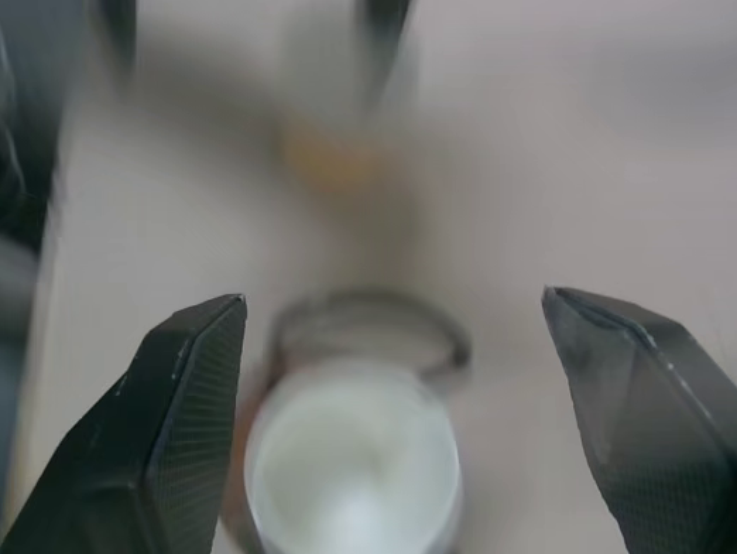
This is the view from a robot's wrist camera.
Input: Depth estimate for point (55, 354), please. Tell me briefly.
Output: The depth is 27.5 cm.
Input: Which is more close to camera, point (620, 468) or point (34, 441)? Tell me briefly.
Output: Closer: point (620, 468)
Input: Looking at this photo, what's the depth of point (589, 404)? Tell me briefly.
Output: The depth is 8.6 cm.
Input: How far back from the lens is point (693, 498)? Tell me briefly.
Output: Close to 6.5 cm.
